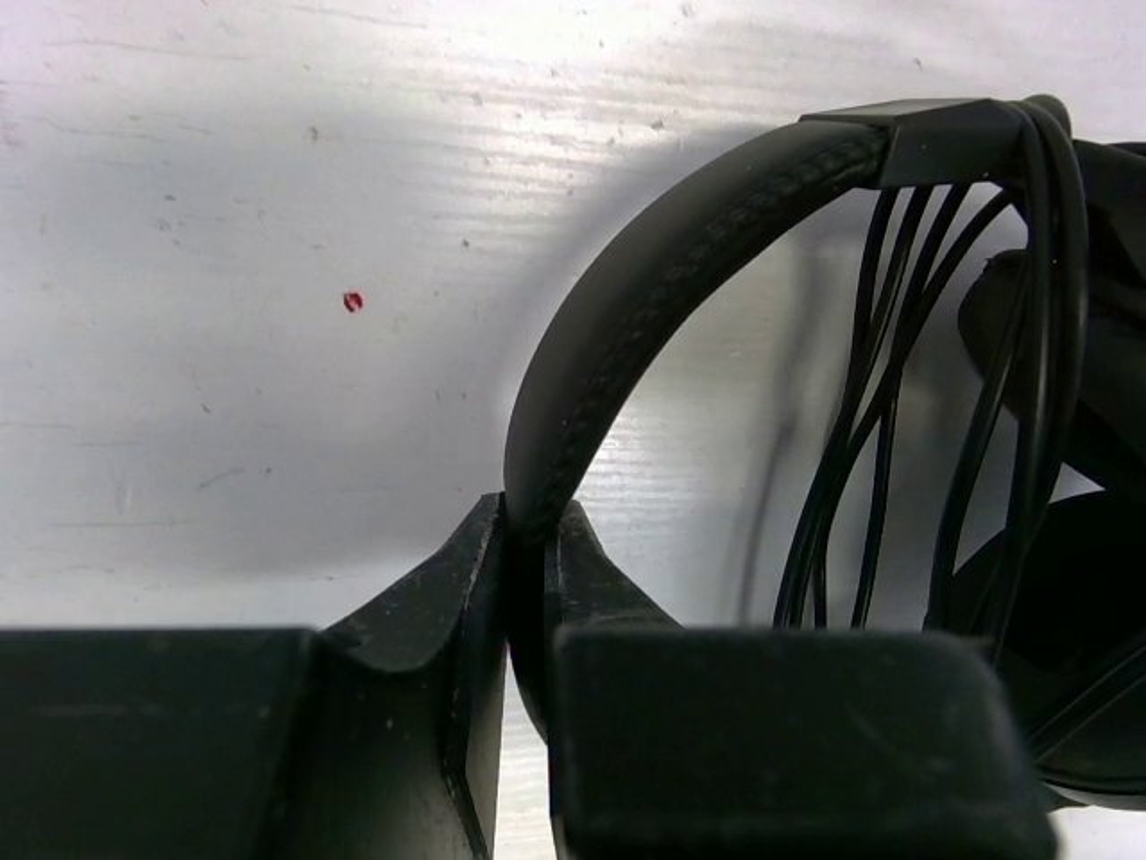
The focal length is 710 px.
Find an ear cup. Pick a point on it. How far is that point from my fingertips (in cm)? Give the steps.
Where the fingertips would meet: at (534, 516), depth ≈ 14.9 cm
Ear cup: at (1071, 662), depth ≈ 15.3 cm
Forward = object depth - fingertip depth = 15.3 - 14.9 = 0.4 cm
Right of the fingertips ≈ 11.8 cm
Down from the fingertips ≈ 3.3 cm
Straight-line distance = sqrt(forward^2 + right^2 + down^2) = sqrt(0.4^2 + 11.8^2 + 3.3^2) = 12.3 cm
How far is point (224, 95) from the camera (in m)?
0.13
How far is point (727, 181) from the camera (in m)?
0.11
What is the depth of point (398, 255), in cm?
14.9
